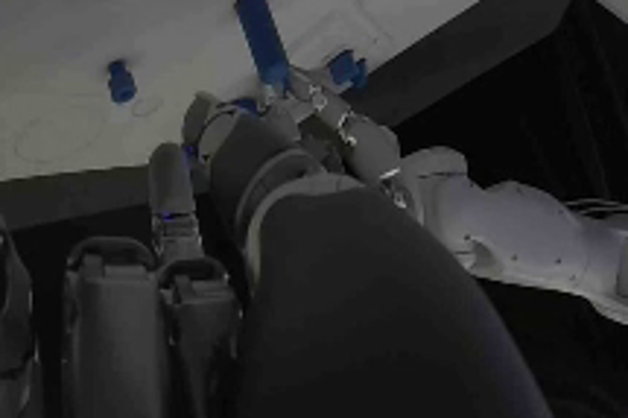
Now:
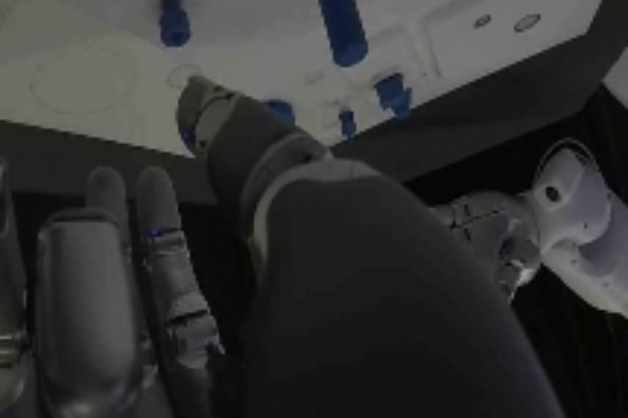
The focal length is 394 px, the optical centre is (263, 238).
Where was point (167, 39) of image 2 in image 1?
[117, 98]
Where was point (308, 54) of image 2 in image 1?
hidden
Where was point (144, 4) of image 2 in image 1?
[94, 72]
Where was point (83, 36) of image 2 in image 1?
[50, 103]
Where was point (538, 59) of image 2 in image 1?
out of view
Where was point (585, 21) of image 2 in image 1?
out of view
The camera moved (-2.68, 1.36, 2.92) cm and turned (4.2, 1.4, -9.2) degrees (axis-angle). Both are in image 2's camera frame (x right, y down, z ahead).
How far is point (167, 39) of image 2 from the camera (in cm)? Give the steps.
Same point in image 1: (117, 98)
Lens distortion: too large to triangulate
Depth ~ 15.1 cm
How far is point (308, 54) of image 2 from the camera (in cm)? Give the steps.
Same point in image 1: hidden, so can't triangulate
Depth ~ 24.6 cm
